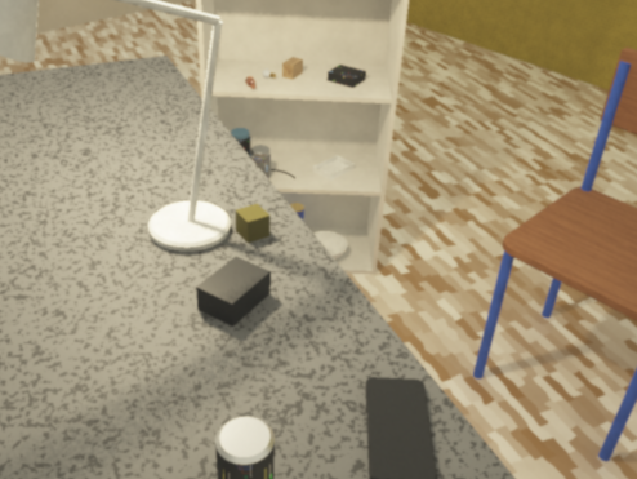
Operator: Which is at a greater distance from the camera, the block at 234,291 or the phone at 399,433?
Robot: The block
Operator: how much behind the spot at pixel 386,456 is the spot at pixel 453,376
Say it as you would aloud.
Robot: Forty-six inches
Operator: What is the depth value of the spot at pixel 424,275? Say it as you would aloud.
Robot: Ninety-one inches
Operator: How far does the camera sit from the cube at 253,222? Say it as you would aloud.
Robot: Forty-three inches
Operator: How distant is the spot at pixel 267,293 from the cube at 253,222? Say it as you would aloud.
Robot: Six inches
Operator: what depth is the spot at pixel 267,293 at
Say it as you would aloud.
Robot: Thirty-nine inches
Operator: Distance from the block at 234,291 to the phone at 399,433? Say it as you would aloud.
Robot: Twelve inches
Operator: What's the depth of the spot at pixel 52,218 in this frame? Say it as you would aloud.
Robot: Forty-four inches
